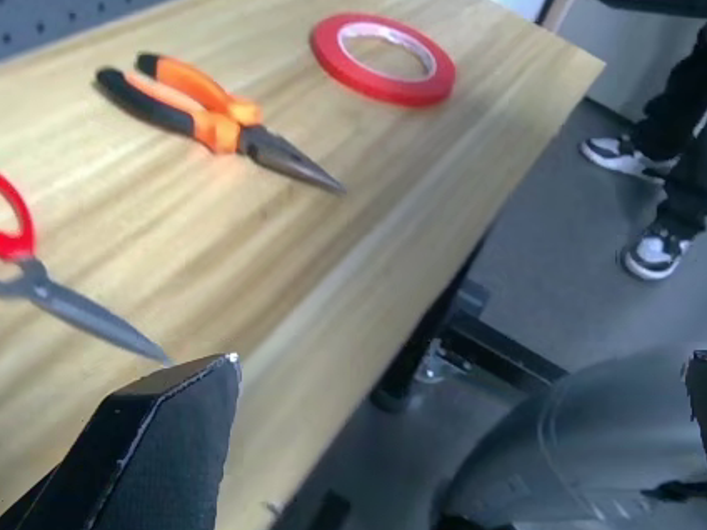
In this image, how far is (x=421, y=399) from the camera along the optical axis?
1137 mm

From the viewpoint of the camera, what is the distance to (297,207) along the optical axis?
39.3 cm

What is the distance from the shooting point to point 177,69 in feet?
1.407

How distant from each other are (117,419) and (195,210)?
11.95 inches

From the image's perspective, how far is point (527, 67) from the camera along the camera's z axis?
620mm

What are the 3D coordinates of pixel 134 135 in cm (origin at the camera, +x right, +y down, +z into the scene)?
(-12.8, -7.5, 40.0)

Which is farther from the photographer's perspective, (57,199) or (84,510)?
(57,199)

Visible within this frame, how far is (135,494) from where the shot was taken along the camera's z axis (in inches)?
2.73

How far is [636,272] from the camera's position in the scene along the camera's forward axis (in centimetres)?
149.1

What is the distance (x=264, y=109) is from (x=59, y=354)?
230 mm

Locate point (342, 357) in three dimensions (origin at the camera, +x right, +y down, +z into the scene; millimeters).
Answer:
(-6, 46, 324)

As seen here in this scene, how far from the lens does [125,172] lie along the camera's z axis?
14.84 inches

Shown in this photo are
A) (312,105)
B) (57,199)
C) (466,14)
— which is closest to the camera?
(57,199)

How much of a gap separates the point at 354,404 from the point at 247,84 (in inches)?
10.26

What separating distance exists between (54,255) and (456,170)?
0.864 feet

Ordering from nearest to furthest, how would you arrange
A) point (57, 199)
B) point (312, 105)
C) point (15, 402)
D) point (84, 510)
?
point (84, 510)
point (15, 402)
point (57, 199)
point (312, 105)

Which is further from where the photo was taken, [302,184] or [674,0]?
[302,184]

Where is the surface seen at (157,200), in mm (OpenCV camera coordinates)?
(-106, -34, 367)

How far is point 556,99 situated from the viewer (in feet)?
1.934

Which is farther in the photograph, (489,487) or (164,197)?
(489,487)

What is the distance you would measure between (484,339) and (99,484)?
0.915 m

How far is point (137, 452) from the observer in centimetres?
7.1

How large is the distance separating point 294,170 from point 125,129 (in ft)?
0.333
